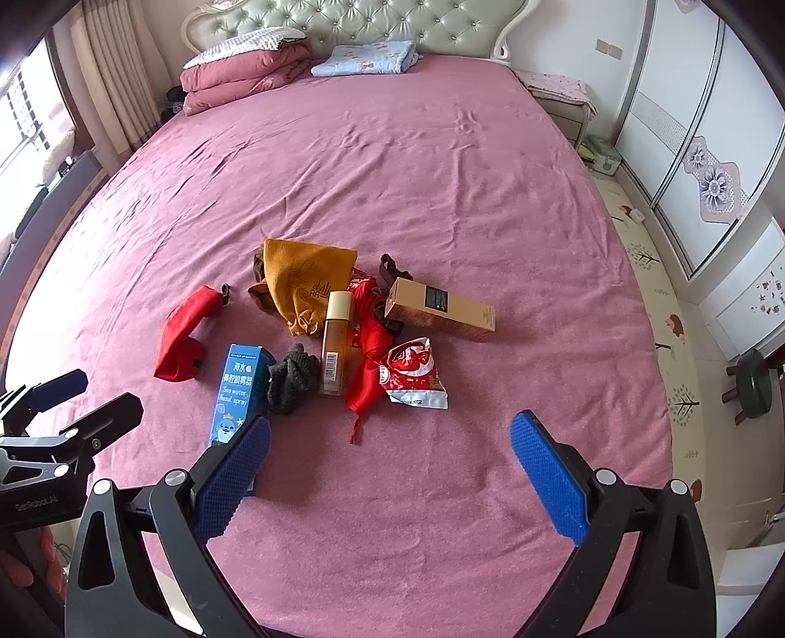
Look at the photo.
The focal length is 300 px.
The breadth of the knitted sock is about 4.8 cm.
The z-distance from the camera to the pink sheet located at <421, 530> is 26.3 cm.
